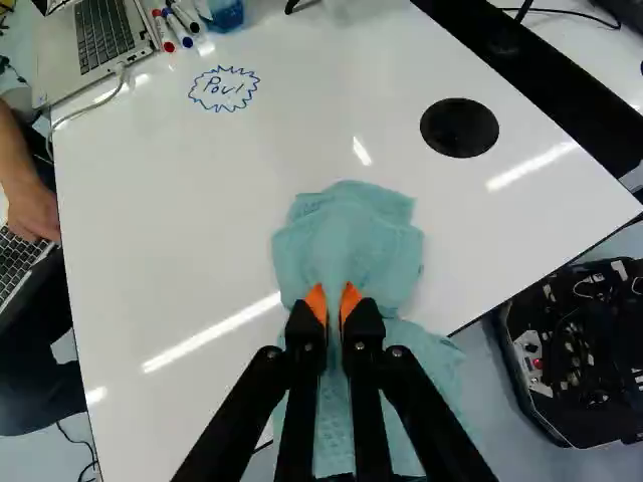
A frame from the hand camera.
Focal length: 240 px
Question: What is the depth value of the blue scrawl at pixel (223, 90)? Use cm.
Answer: Roughly 35.0 cm.

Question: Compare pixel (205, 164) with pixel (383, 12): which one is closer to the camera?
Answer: I'd say pixel (205, 164).

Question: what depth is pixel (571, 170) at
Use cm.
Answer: I'd estimate 25.5 cm.

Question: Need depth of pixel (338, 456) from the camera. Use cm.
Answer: 15.1 cm, roughly.

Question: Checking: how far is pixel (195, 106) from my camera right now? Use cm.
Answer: Around 34.6 cm.

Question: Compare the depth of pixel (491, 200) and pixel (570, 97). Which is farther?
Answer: Pixel (570, 97).

